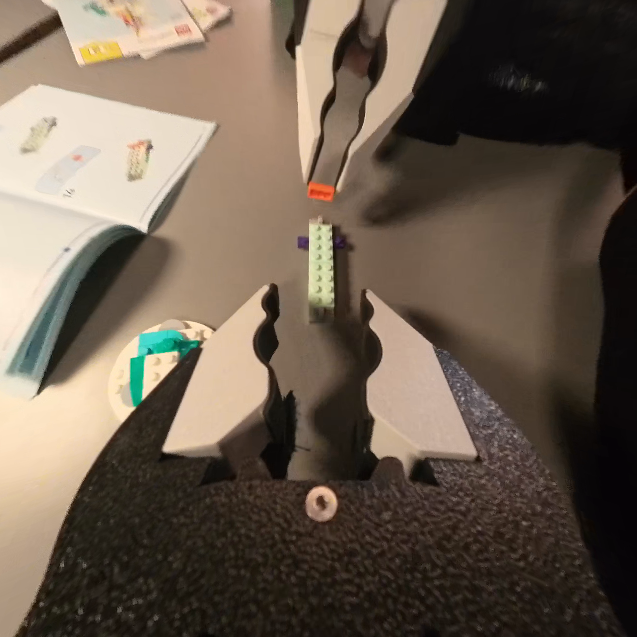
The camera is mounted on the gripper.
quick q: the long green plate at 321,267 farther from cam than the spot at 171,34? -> no
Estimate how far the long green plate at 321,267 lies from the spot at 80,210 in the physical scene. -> around 17.5 centimetres
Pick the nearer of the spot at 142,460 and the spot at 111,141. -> the spot at 142,460
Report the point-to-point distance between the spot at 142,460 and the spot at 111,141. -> around 27.4 centimetres
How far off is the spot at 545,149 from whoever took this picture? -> around 25.4 centimetres
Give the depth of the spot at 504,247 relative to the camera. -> around 20.5 centimetres
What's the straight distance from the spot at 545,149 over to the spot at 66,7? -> around 52.8 centimetres
